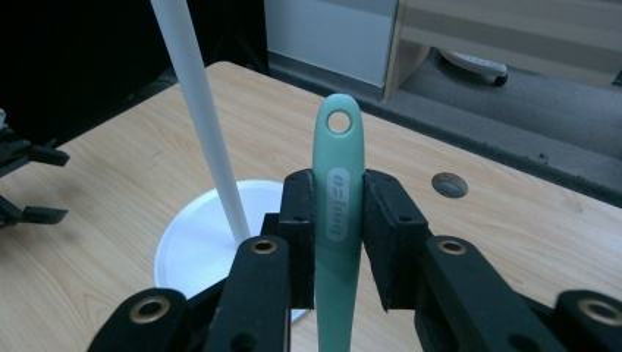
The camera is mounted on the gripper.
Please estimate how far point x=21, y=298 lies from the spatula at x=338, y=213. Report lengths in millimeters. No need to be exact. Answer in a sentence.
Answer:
Point x=21, y=298 and the spatula at x=338, y=213 are 418 millimetres apart.
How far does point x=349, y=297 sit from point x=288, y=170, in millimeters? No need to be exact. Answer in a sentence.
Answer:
Between point x=288, y=170 and point x=349, y=297, the distance is 355 millimetres.
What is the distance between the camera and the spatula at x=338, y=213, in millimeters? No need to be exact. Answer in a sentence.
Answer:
Seen from the camera, the spatula at x=338, y=213 lies at a depth of 103 millimetres.
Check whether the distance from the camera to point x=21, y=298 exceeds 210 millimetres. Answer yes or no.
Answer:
Yes
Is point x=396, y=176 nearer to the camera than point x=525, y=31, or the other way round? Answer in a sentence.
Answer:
Weighing point x=525, y=31 against point x=396, y=176 for camera distance, the nearer is point x=396, y=176.
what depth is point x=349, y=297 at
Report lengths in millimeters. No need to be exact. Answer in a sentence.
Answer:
By my estimate, point x=349, y=297 is 124 millimetres from the camera.
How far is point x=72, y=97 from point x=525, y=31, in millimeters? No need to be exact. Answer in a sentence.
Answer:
A straight line from point x=72, y=97 to point x=525, y=31 would be 1864 millimetres long.
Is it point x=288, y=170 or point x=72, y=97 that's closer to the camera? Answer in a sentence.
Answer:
Comparing how far point x=288, y=170 and point x=72, y=97 are from the camera, the nearer is point x=288, y=170.
